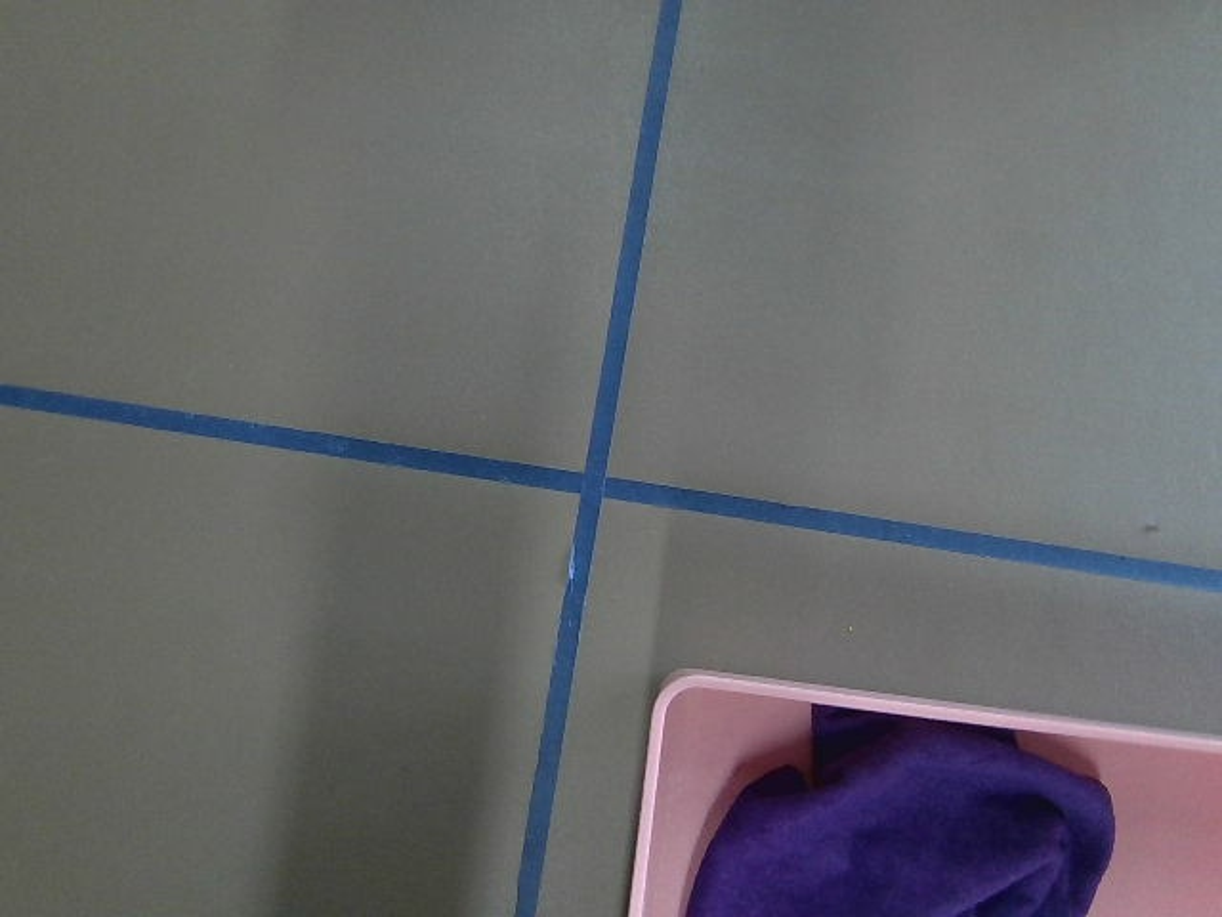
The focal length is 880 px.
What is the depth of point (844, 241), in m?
0.43
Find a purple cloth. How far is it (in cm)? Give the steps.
Location: (927, 820)
Opposite edges: (730, 811), (1110, 811)
Span in the image = 1110 - 730 = 380 px
Real span ≈ 16.5 cm
Distance = focal length * real span / span in the image = 880 * 16.5 / 380 = 38.2 cm
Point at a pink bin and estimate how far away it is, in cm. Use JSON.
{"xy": [722, 730], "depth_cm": 40.2}
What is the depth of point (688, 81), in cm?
44.2
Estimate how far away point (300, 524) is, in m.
0.41
